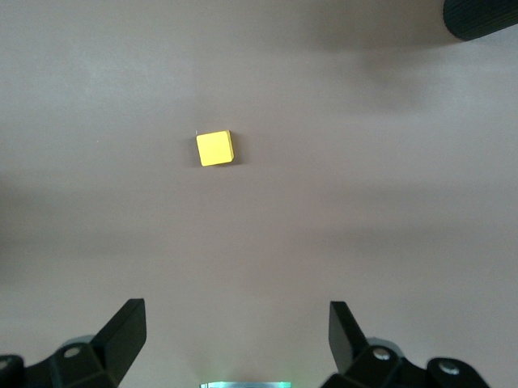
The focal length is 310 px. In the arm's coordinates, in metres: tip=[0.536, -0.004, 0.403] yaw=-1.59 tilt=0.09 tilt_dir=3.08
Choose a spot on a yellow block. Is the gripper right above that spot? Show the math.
Yellow block: at (214, 145)
Where the gripper would land: (253, 182)
Error right in the image ≈ -0.058 m
Error up in the image ≈ 0.067 m
Image right, in the arm's axes = (cos(yaw), sin(yaw)) = (cos(-1.59), sin(-1.59)) = (-0.019, -1.000)
Image up, in the arm's axes = (-sin(yaw), cos(yaw)) = (1.000, -0.019)
Move = error right × image right + error up × image up = -0.058 × (-0.019, -1.000) + 0.067 × (1.000, -0.019) = (0.068, 0.057) m
Goal = tip + move = (0.536, -0.004) + (0.068, 0.057) = (0.604, 0.053) m
Distance to move = √(0.068² + 0.057²) = 0.089 m
Lined up (within 0.02 m)? 0.089 ≥ 0.02, so no
